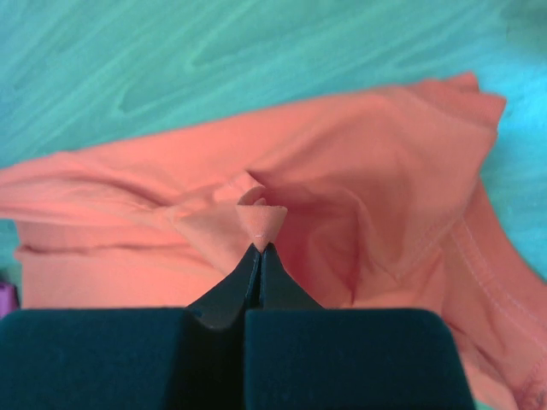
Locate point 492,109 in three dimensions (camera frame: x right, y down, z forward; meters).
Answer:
(0.121, -0.054, 0.185)

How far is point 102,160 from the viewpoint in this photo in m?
0.369

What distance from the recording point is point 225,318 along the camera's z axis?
71 mm

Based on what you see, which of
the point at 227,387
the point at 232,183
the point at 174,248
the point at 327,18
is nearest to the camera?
the point at 227,387

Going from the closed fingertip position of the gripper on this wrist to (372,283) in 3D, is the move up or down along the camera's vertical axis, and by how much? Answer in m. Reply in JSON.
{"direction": "down", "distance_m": 0.032}

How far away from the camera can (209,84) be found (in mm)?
286

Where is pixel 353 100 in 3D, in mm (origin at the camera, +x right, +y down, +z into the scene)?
(51, -69, 218)

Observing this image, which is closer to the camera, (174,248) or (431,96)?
(431,96)

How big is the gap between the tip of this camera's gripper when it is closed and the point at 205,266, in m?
0.179

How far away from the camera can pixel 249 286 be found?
0.096 metres

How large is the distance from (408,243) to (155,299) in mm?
271

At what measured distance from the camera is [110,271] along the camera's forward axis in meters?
0.394

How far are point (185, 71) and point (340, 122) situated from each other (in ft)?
0.516

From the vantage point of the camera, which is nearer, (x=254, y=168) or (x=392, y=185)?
(x=392, y=185)

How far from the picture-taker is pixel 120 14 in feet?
1.075

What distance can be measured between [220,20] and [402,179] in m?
0.193

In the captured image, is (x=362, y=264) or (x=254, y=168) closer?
(x=362, y=264)

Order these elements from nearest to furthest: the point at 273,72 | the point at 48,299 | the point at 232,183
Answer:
the point at 273,72
the point at 232,183
the point at 48,299

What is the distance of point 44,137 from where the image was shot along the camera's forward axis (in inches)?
16.76

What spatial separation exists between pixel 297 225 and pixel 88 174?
26.8 cm

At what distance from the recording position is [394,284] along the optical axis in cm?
21.9

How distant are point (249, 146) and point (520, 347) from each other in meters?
0.228

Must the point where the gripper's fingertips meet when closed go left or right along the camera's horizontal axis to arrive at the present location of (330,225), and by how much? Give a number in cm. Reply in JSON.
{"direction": "right", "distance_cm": 4.5}

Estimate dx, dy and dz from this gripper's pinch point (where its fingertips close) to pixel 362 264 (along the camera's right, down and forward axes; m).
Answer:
(0.066, 0.020, 0.081)

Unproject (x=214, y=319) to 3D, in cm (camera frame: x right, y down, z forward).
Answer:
(-0.7, 1.3, 4.0)

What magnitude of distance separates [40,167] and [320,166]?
37.0 cm

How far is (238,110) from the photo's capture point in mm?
275
